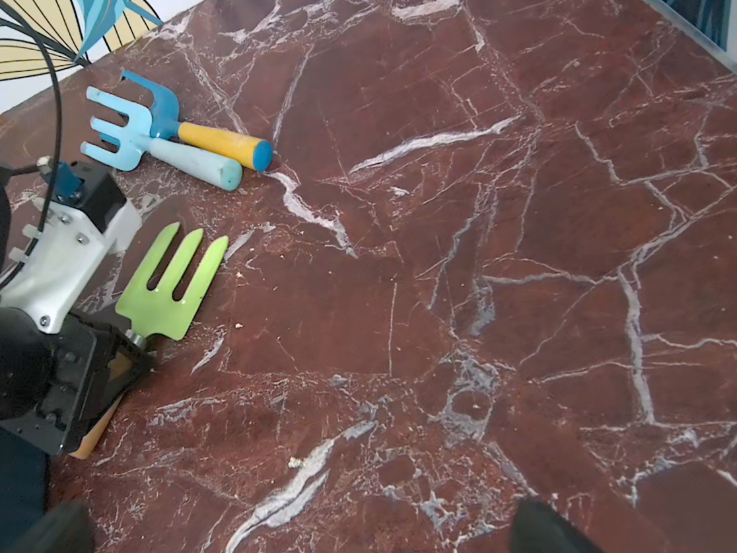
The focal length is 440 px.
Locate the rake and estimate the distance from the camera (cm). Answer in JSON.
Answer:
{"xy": [172, 285], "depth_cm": 34.2}

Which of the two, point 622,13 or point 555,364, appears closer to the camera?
point 555,364

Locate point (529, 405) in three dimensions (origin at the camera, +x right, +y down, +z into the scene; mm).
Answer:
(88, 68, 273)

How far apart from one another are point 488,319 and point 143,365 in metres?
0.24

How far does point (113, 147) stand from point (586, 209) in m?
0.43

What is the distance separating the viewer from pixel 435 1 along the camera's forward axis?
1.401ft

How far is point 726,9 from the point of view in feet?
1.27

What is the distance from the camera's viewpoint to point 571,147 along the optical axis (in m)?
0.34

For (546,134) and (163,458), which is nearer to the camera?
(163,458)

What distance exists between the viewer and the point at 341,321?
313 millimetres

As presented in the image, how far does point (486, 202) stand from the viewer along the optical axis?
332 millimetres

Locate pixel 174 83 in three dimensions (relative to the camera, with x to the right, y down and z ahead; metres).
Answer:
(-0.215, -0.198, 0.460)

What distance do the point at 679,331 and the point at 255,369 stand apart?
253mm

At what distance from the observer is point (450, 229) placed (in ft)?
1.07

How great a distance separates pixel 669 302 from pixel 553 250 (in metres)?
0.06

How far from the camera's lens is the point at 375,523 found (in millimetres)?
259

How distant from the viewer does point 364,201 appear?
0.35 metres
